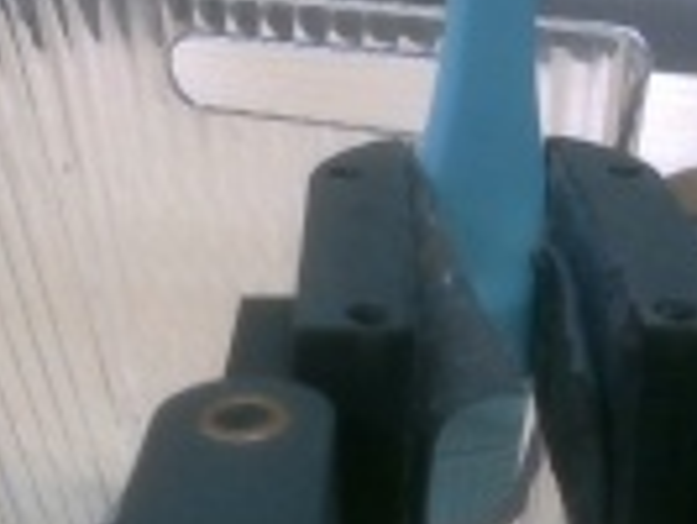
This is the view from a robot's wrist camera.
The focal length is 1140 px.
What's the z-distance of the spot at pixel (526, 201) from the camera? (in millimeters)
Roughly 99 mm from the viewpoint.
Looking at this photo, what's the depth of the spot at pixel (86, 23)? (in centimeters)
20.3 cm, roughly.
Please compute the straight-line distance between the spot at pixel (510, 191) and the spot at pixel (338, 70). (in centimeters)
Somewhere around 10.5 cm.
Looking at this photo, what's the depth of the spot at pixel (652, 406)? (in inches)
Close to 3.0 in.
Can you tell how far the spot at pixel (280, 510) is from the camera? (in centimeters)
The spot at pixel (280, 510) sits about 6.3 cm away.
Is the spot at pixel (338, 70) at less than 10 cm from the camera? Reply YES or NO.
NO
